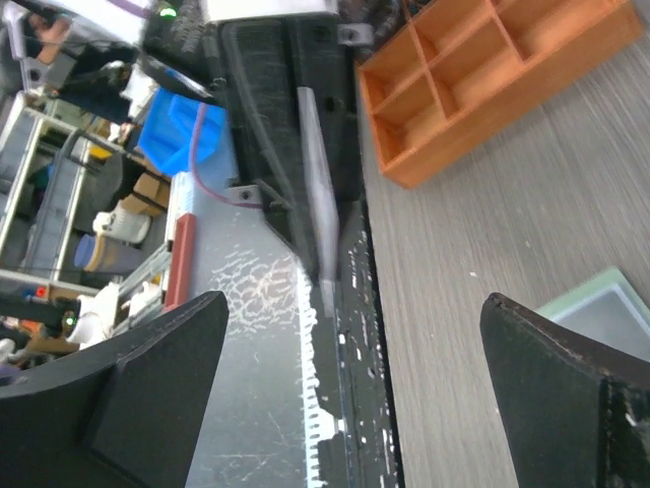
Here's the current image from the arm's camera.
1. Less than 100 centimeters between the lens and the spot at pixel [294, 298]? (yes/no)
yes
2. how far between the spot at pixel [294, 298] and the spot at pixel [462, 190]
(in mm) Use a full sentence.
In the real scene, the spot at pixel [294, 298] and the spot at pixel [462, 190] are separated by 274 millimeters, point to point.
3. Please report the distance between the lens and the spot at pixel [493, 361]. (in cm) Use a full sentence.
The distance between the lens and the spot at pixel [493, 361] is 13.2 centimeters.
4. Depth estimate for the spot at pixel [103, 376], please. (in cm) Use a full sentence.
From where the picture was taken, the spot at pixel [103, 376] is about 8.3 centimeters away.
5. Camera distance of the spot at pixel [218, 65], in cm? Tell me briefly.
The depth of the spot at pixel [218, 65] is 21.6 centimeters.
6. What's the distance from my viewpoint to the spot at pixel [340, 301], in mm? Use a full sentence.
The camera sees the spot at pixel [340, 301] at a depth of 535 millimeters.
